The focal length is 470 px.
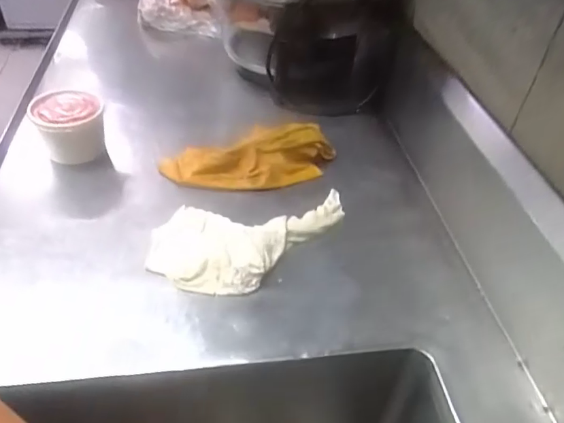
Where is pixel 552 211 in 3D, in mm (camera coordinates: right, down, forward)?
(577, 1, 1010)

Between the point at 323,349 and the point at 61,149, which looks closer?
the point at 323,349

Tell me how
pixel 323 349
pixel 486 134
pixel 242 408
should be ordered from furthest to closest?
pixel 486 134
pixel 242 408
pixel 323 349

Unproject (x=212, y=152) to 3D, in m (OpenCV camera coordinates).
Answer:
(-0.110, -0.093, 0.749)

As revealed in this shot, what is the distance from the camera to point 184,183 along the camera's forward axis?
2.388 ft

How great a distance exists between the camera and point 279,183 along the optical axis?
29.51 inches

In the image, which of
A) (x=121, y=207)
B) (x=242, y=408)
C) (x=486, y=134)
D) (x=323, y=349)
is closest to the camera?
(x=323, y=349)

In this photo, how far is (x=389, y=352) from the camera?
21.84 inches

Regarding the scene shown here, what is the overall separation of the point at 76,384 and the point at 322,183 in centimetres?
43.7

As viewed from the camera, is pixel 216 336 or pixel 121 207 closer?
pixel 216 336

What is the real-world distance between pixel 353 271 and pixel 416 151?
0.329m

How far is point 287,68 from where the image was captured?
933mm

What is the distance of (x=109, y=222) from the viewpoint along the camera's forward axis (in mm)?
673

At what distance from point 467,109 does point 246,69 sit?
1.470 feet

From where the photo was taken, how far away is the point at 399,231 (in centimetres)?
68.8

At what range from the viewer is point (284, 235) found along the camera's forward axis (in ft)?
2.130

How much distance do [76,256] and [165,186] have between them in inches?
6.40

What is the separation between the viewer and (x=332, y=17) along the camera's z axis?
3.010ft

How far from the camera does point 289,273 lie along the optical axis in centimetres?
61.0

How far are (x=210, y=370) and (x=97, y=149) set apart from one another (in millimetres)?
395

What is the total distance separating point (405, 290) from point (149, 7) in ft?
3.159

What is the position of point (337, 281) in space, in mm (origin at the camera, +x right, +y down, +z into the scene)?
(70, 89, 599)

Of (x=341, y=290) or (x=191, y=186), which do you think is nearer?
(x=341, y=290)
